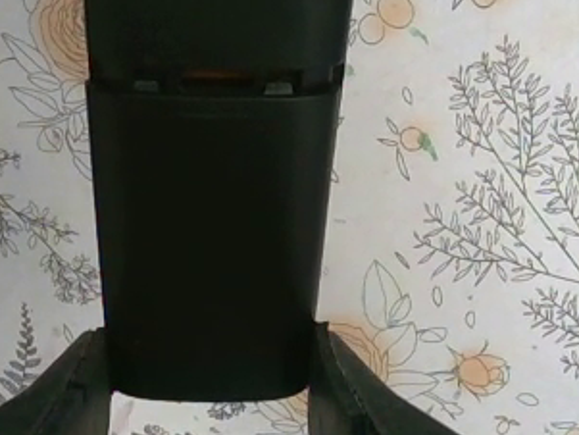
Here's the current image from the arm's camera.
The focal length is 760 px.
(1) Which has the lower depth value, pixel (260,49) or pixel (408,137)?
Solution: pixel (260,49)
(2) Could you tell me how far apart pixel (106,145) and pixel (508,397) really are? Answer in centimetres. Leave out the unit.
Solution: 21.6
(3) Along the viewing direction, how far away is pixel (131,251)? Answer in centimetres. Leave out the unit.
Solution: 12.6
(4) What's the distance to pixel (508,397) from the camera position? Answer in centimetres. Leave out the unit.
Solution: 28.6
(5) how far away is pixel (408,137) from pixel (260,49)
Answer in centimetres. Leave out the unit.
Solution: 16.1
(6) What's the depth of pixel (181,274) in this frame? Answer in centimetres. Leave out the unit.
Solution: 12.9
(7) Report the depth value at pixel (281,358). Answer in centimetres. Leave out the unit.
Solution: 14.1
